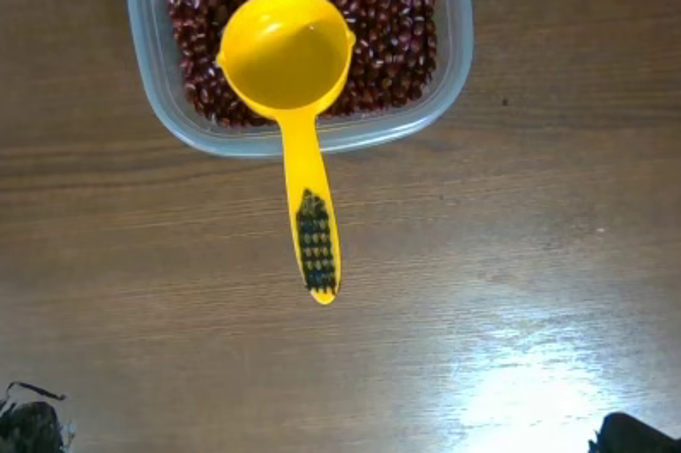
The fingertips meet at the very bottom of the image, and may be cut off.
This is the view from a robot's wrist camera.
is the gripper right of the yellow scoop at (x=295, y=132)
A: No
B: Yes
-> B
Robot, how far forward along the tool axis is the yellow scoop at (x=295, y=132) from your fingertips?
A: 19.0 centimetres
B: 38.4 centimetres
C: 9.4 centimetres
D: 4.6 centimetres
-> A
